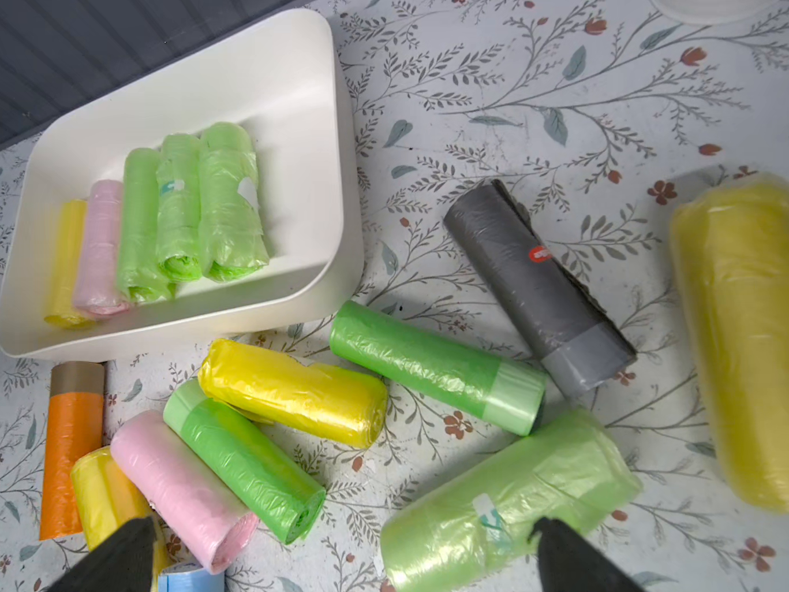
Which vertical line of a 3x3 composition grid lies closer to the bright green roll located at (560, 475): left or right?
right
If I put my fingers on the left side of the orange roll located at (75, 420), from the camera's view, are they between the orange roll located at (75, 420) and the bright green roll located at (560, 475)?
no
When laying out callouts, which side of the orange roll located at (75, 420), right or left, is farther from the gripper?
left
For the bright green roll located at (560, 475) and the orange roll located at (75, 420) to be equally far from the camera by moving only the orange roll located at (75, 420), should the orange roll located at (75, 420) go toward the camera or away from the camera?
toward the camera
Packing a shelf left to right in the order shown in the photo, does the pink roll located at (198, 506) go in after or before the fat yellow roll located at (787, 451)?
before
